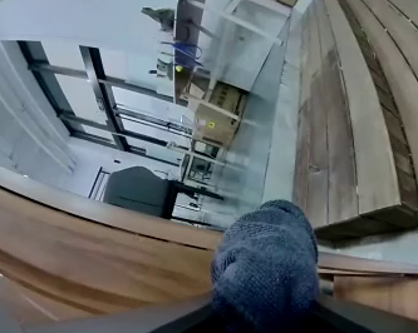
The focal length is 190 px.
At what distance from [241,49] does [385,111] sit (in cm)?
187.6

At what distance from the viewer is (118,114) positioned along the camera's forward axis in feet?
13.884

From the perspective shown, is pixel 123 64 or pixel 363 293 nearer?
pixel 363 293

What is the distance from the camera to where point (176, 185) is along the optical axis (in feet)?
4.782

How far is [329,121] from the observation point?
47.0cm

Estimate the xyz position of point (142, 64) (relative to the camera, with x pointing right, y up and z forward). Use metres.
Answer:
(-1.101, 1.602, 2.981)

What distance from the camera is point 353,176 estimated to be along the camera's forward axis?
12.19 inches

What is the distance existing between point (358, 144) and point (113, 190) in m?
1.387

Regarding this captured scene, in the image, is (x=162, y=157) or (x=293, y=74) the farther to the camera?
(x=162, y=157)

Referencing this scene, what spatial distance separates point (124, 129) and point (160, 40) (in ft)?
12.008

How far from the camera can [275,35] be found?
1.526m

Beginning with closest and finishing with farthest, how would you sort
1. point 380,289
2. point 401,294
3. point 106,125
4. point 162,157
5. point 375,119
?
1. point 401,294
2. point 380,289
3. point 375,119
4. point 106,125
5. point 162,157

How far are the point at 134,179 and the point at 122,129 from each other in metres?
3.915

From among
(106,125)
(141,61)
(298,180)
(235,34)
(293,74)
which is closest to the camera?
(298,180)

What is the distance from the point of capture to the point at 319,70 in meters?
0.644

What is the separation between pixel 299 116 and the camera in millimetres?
699

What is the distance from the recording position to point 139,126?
4490 millimetres

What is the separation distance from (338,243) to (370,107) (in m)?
0.423

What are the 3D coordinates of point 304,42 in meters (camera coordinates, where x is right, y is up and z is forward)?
(0.521, 0.796, 0.983)

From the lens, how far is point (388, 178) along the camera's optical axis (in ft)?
0.733

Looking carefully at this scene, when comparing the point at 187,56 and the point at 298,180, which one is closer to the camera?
the point at 298,180

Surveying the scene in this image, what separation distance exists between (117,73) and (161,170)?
2842 millimetres

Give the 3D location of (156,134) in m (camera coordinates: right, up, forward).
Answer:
(-1.215, 0.737, 4.559)
